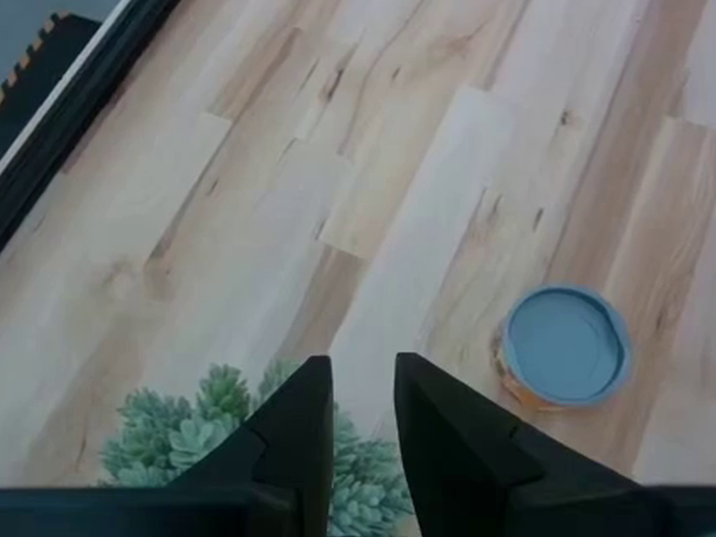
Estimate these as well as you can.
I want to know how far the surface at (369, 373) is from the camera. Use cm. I'd say 32 centimetres.
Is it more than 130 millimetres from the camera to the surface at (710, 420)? Yep
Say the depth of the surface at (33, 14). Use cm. Its depth is about 158 centimetres.
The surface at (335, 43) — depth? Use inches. Its depth is about 16 inches.
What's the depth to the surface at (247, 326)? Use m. It's roughly 0.33 metres from the lens.
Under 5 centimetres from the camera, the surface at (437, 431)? Nope
